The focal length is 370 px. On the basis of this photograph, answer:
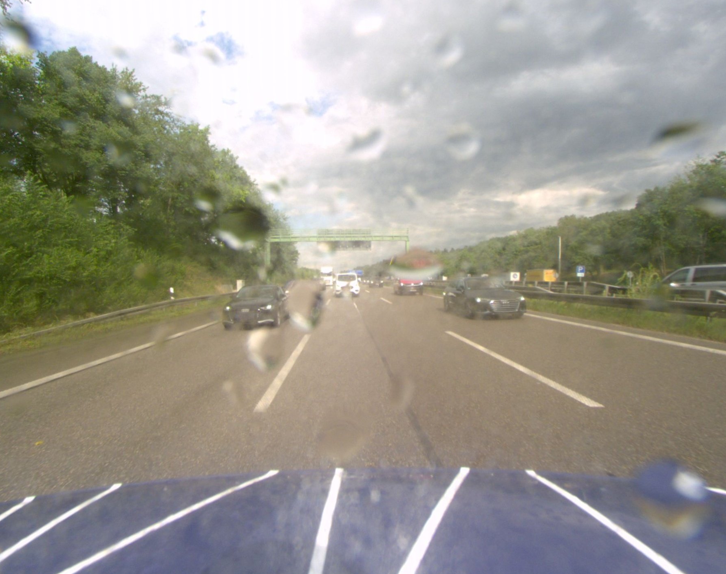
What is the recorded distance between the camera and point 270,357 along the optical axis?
795cm

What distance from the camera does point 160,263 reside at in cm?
2152

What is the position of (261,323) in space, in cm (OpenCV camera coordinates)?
(-319, 111, 1118)

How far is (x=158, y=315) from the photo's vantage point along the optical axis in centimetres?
1614

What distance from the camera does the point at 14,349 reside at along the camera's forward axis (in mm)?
8676

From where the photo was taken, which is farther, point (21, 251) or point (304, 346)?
point (21, 251)

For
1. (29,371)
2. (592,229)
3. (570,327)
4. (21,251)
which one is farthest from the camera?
(592,229)

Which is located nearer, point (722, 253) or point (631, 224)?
point (631, 224)

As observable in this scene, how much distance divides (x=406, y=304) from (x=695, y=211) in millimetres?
43680

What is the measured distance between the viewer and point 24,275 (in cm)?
1215

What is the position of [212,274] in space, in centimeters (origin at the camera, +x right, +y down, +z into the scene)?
(-1578, -124, 3736)

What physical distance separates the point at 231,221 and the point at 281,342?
32.4 m

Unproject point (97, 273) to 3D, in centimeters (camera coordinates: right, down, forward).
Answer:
(-1249, -61, 1650)

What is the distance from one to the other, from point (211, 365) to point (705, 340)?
10.4m

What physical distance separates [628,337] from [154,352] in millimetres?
11896

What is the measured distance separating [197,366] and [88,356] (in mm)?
3575

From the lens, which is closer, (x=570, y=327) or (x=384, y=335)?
(x=384, y=335)

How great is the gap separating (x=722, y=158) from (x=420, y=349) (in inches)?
2252

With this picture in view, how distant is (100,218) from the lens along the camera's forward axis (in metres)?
20.7

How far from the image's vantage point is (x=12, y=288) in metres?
11.8

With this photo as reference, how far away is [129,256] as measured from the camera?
21.0 m

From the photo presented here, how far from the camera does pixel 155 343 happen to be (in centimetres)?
1015

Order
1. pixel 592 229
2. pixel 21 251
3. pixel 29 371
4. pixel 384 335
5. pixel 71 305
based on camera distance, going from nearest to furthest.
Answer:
pixel 29 371, pixel 384 335, pixel 21 251, pixel 71 305, pixel 592 229
